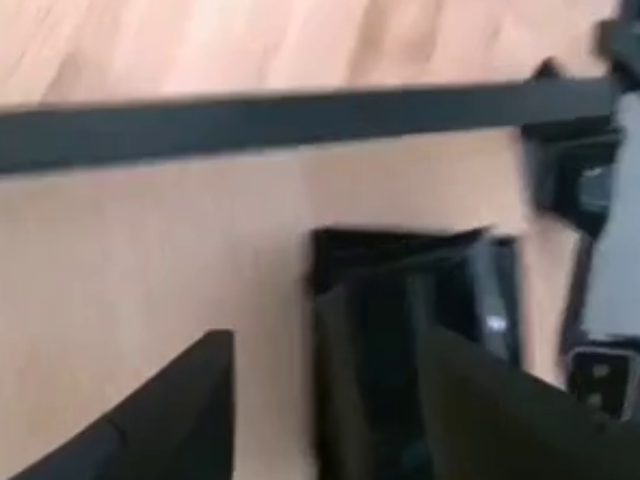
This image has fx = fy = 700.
Q: From the camera's point of view, is pixel [139, 48] more than 20 centimeters away?
A: Yes B: No
A: A: Yes
Q: From this vantage point, how far off is pixel [548, 338]?
A: 45.0 centimeters B: 84.8 centimeters
A: A: 45.0 centimeters
Q: Would pixel [161, 446] be more than 3 centimeters from the camera in this shot?
A: Yes B: No
A: A: Yes
Q: Give me the depth of pixel [509, 148].
A: 22.6 centimeters B: 14.0 centimeters C: 58.4 centimeters D: 36.3 centimeters
A: A: 22.6 centimeters
Q: Camera-wise, pixel [37, 478] or pixel [360, 57], which is closer?
A: pixel [37, 478] B: pixel [360, 57]
A: A: pixel [37, 478]
Q: quick q: pixel [459, 167] under 48 centimeters from the cam?
A: No B: Yes
A: B: Yes
Q: Could you tell me how far apart pixel [161, 446] and pixel [37, 478] really are?
A: 1.2 centimeters
